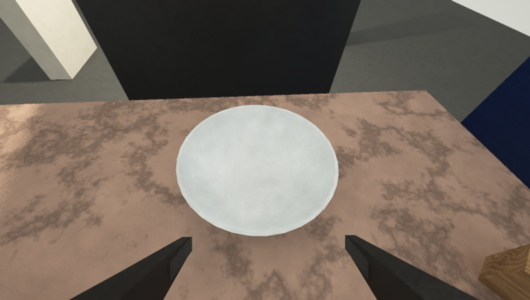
What distance is the bowl near 257,170 from the robot's fingertips in millimetres? Answer: Approximately 111 millimeters.
How far away does pixel 322,239 sit from the point where this was shot in millimetres? Answer: Approximately 207 millimeters.
How far must I translate sideways so my jaws align with pixel 159,122 in millimetres? Answer: 152 millimeters to the left.
left or right for pixel 322,239 Answer: Right.
